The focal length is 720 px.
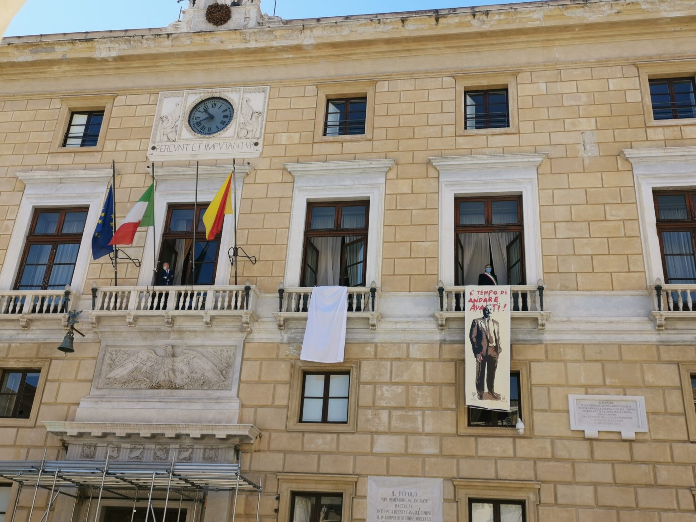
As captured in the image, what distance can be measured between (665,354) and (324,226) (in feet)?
25.8

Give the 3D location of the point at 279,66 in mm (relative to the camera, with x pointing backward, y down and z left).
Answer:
(-18859, -5101, 1799)

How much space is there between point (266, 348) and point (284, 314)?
0.85 m

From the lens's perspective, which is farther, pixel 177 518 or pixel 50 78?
pixel 50 78

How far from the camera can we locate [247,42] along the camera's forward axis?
18.8m

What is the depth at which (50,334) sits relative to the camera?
54.1ft

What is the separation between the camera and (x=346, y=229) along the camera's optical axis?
16.8 meters

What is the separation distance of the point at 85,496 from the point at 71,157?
8.65 meters

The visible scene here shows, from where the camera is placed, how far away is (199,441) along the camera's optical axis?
14.7 meters

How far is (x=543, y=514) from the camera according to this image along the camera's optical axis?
43.6 feet

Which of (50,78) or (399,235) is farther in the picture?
(50,78)

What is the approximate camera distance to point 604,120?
16641mm

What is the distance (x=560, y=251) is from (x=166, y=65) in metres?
11.4

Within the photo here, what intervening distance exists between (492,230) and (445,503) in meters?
6.04

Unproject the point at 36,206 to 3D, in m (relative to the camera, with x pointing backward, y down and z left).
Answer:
(-18.27, -1.39, 7.92)

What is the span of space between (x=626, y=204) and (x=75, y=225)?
13120 mm

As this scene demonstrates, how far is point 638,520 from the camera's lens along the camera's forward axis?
512 inches

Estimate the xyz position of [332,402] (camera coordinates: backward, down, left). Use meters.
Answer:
(-15.11, 2.97, 0.32)

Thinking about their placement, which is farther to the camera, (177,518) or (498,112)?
(498,112)

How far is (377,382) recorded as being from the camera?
1493cm

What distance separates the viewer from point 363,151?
57.1 feet
